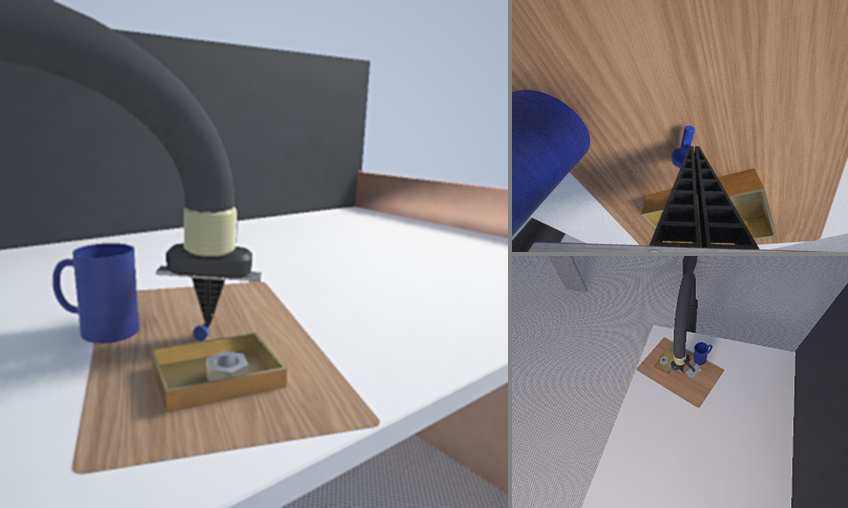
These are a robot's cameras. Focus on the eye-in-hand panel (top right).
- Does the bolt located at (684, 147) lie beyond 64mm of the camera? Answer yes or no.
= Yes
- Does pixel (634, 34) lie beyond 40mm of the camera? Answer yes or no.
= Yes
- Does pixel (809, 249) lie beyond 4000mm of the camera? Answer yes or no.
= No
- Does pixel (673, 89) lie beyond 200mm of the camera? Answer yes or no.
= No
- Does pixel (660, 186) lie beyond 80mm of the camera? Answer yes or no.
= Yes
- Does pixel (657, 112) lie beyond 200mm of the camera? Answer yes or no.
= No
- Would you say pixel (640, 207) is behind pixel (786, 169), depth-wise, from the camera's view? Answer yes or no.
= Yes
